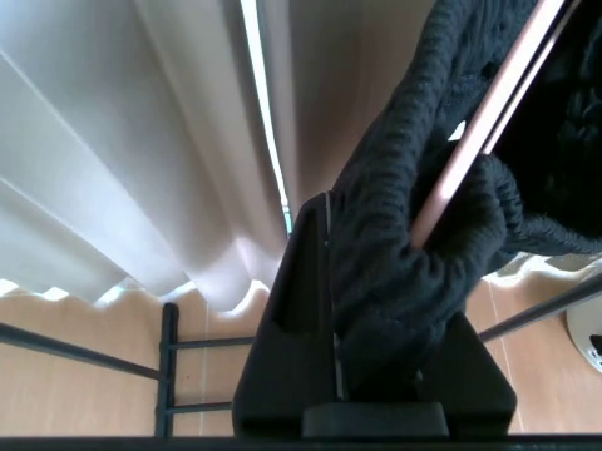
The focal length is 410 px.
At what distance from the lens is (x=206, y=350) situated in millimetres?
1195

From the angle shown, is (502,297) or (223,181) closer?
(223,181)

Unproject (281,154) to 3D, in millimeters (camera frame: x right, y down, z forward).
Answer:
(-29, -111, 642)

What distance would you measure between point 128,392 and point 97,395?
87 mm

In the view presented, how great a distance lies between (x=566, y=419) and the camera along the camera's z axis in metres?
1.041

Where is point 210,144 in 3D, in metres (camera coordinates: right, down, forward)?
(-0.137, -0.123, 0.628)

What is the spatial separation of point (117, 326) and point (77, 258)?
30.5cm

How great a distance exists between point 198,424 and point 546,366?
3.187 ft

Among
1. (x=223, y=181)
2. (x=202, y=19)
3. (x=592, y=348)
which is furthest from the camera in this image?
(x=592, y=348)

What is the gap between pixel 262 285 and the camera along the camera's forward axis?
1.276m

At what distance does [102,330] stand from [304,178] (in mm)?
880

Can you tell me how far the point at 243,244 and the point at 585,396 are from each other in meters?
1.001

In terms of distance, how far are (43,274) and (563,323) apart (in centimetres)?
143.7

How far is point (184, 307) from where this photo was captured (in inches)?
49.34

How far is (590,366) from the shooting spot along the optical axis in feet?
3.591

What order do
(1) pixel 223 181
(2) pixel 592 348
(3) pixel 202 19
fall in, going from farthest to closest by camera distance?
(2) pixel 592 348, (1) pixel 223 181, (3) pixel 202 19

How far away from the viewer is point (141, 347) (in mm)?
1192

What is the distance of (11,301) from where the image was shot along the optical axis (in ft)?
4.191

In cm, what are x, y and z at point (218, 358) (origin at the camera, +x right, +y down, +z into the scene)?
(-23.3, 38.4, 118.2)

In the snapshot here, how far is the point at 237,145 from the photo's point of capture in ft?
2.033

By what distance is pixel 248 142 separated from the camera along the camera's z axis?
0.606 metres

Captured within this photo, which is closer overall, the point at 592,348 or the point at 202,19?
the point at 202,19
